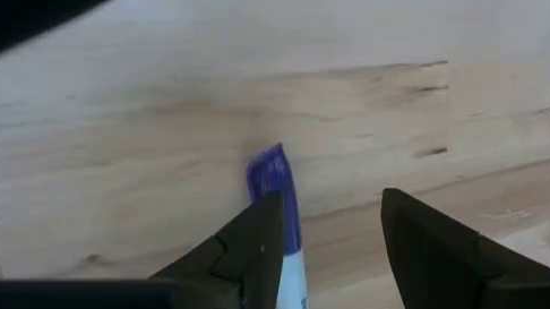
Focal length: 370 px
Within 3 cm, is the end effector aimed at the purple-capped marker at column 276, row 181? -> yes
Along the approach direction, how far is the purple-capped marker at column 276, row 181 past the fingertips? (Unit: centimeters) Number only. -> 1.7
